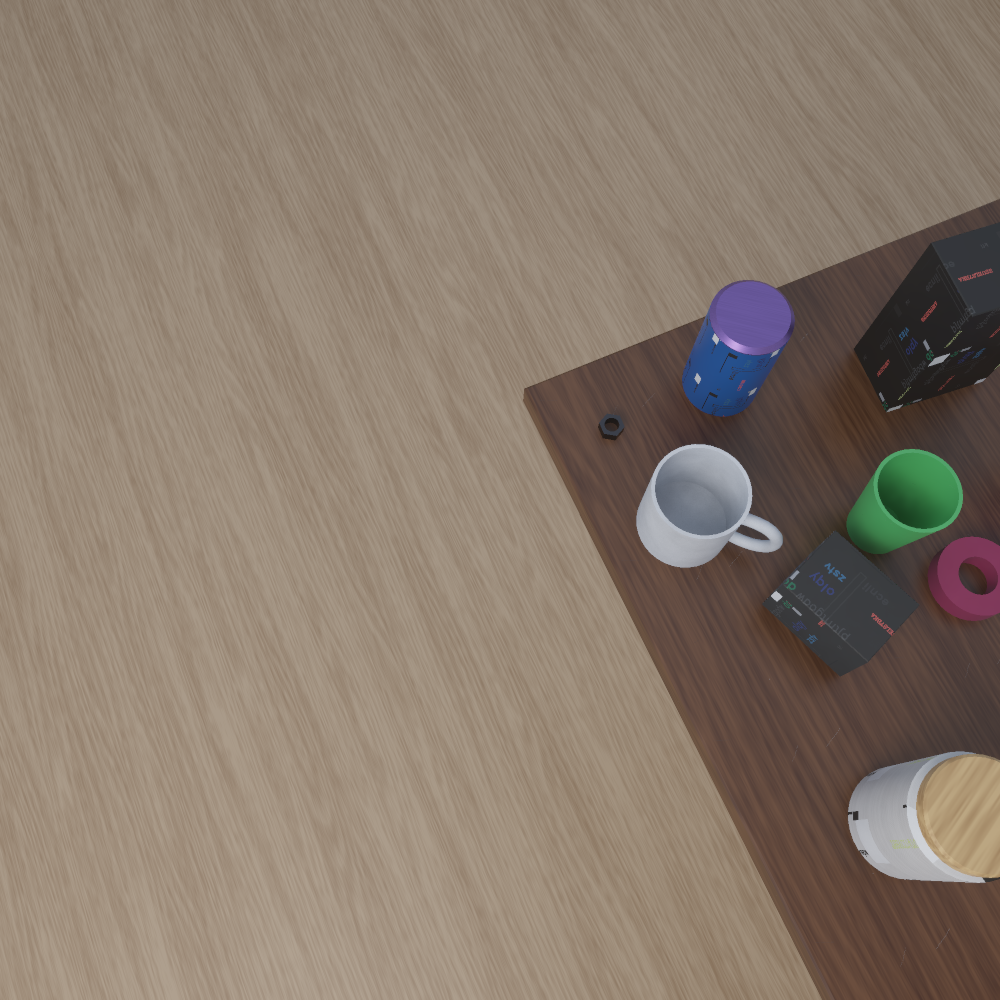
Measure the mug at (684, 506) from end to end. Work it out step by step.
Real span ≈ 9.2 cm
Endpoints: (637, 516), (751, 494)
Span in pixels = √((751 − 637)² + (516 − 494)²) = 116 px
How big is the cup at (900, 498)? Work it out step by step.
Real span ≈ 9.1 cm
Endpoints: (847, 521), (955, 475)
Span in pixels = √((955 − 847)² + (521 − 475)²) = 117 px
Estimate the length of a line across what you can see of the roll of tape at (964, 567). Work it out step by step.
Real span ≈ 6.7 cm
Endpoints: (964, 537), (964, 619)
Span in pixels = 619 − 537 = 82 px
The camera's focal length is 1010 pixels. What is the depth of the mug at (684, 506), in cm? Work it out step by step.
Distance = focal length × real span ÷ span in pixels = 1010 × 9.2 ÷ 116 = 80.1 cm
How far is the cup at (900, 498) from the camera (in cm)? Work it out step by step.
Distance = focal length × real span ÷ span in pixels = 1010 × 9.1 ÷ 117 = 78.6 cm
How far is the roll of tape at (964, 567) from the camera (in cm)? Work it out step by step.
Distance = focal length × real span ÷ span in pixels = 1010 × 6.7 ÷ 82 = 82.5 cm
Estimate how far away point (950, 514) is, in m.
0.766
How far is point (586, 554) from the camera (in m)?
1.775
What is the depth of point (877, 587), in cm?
76.8
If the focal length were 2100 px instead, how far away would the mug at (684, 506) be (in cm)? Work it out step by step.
Distance = focal length × real span ÷ span in pixels = 2100 × 9.2 ÷ 116 = 166.6 cm
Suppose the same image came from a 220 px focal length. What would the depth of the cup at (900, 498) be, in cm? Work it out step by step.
Distance = focal length × real span ÷ span in pixels = 220 × 9.1 ÷ 117 = 17.1 cm
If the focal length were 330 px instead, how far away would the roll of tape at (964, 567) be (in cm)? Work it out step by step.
Distance = focal length × real span ÷ span in pixels = 330 × 6.7 ÷ 82 = 27.0 cm
